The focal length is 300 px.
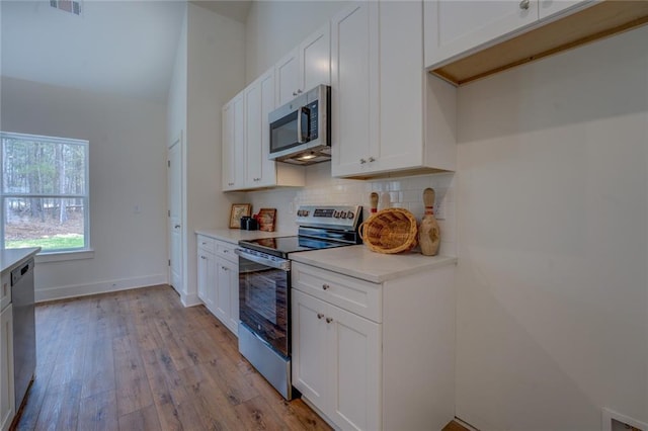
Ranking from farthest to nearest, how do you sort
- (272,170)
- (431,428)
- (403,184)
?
(272,170)
(403,184)
(431,428)

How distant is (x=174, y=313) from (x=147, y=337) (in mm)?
579

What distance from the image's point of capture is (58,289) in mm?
3736

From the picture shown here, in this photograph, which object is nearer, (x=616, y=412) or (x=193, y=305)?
(x=616, y=412)

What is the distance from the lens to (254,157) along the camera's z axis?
296cm

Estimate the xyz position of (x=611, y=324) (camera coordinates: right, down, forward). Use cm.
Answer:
(113, 43, 118)

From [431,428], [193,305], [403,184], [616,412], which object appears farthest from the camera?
[193,305]

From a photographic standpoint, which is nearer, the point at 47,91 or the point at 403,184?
the point at 403,184

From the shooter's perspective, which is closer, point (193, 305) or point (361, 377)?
point (361, 377)

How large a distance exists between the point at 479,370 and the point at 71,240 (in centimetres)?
470

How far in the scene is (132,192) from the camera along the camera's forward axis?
4.14 meters

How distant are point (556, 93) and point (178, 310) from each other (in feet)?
12.1

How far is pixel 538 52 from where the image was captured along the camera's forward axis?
1.32 m

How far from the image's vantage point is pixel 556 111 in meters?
1.31

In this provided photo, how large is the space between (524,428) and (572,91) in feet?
5.07

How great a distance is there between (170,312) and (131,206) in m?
1.76

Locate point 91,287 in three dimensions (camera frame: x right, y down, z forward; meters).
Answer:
(-3.05, 0.95, 3.92)

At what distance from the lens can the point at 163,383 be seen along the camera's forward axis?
1987mm

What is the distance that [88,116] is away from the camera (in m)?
3.86

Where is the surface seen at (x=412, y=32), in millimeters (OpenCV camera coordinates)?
(434, -895, 1465)

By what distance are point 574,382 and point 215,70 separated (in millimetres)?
4149

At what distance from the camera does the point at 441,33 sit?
4.44ft

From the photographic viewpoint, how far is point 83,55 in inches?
139
